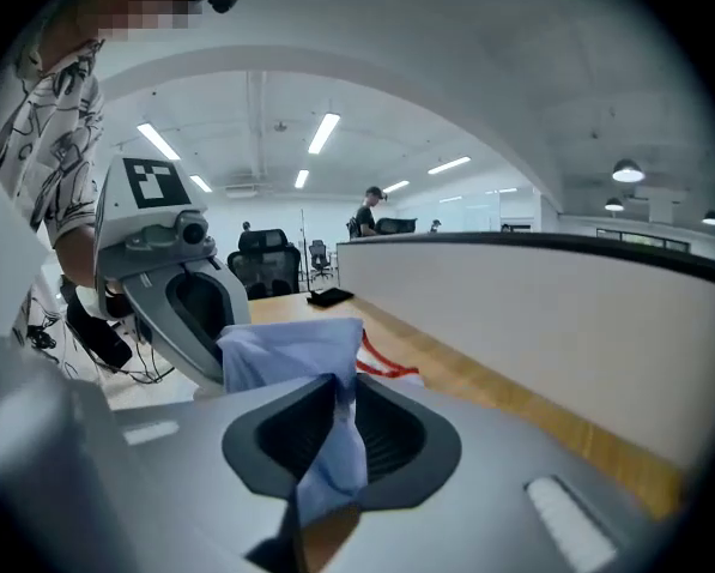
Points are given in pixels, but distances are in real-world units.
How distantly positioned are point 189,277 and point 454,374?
40.1cm

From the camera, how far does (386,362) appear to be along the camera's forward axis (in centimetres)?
34.4

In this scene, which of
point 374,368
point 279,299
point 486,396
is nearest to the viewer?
point 486,396

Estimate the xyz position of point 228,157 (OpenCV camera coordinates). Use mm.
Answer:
(-3078, -3132, 3215)

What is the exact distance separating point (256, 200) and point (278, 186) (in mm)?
805

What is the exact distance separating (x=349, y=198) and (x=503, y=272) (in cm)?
641.4

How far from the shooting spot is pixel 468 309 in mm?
338

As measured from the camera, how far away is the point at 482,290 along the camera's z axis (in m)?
0.307

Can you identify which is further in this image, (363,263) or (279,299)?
(279,299)

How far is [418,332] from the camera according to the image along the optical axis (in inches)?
18.25

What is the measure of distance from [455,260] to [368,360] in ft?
0.894

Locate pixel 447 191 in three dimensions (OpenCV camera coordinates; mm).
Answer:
(2680, -2804, 4750)

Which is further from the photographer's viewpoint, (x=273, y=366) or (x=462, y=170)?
(x=462, y=170)

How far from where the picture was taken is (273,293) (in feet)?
4.045

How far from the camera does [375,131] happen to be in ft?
10.494

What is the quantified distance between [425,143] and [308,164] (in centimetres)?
313.4

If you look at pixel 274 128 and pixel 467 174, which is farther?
pixel 467 174

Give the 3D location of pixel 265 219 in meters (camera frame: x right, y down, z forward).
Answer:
(-2.716, -1.982, 4.822)

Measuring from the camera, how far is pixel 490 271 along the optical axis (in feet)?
0.943

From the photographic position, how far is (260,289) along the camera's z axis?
3.916ft

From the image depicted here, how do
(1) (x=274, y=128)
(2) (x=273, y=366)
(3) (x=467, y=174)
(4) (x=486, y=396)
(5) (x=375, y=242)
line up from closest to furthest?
1. (2) (x=273, y=366)
2. (4) (x=486, y=396)
3. (5) (x=375, y=242)
4. (1) (x=274, y=128)
5. (3) (x=467, y=174)

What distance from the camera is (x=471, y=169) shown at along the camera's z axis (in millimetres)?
3878

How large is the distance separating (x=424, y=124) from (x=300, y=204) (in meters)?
4.052
